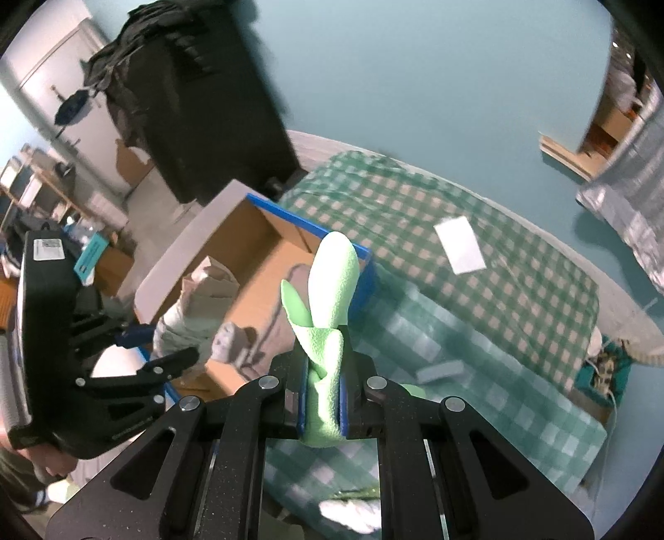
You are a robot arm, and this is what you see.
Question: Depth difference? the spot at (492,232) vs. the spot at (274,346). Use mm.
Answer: 341

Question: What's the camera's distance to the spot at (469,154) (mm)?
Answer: 607

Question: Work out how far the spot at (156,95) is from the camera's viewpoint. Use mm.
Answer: 552

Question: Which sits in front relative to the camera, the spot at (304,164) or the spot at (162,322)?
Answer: spot at (162,322)

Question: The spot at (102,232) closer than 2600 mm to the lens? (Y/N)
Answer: Y

